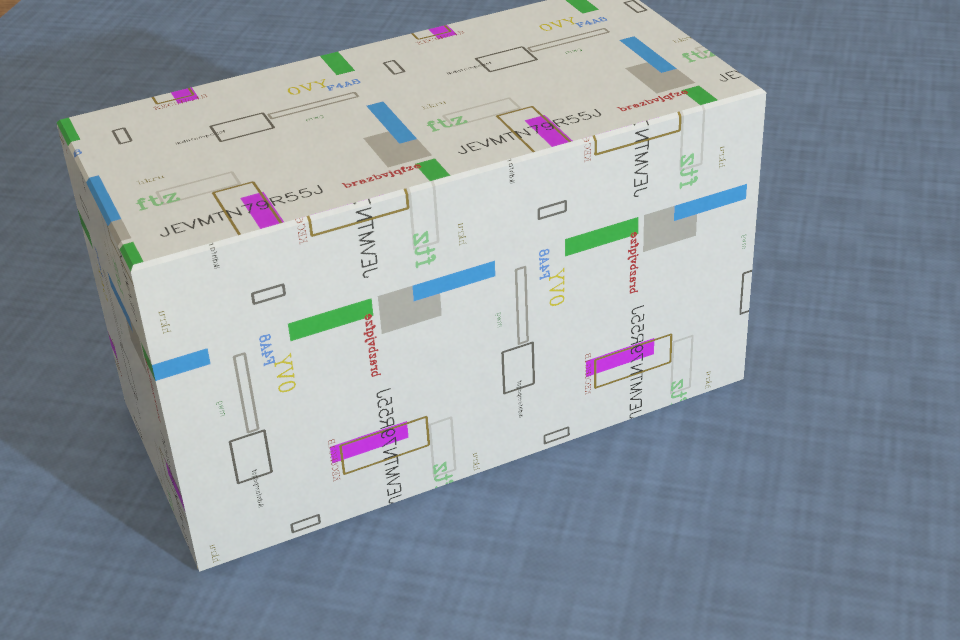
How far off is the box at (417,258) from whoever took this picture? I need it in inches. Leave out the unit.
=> 11.3
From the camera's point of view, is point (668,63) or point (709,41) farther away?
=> point (709,41)
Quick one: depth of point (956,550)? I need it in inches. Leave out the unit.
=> 11.9
